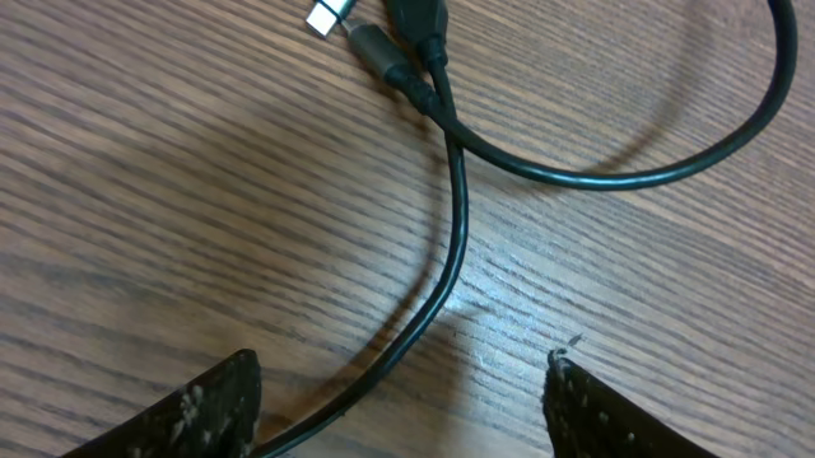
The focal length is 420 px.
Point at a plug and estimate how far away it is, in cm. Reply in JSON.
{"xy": [414, 23], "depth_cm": 12.9}
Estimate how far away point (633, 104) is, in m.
0.15
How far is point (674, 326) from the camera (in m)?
0.14
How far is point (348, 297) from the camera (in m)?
0.13
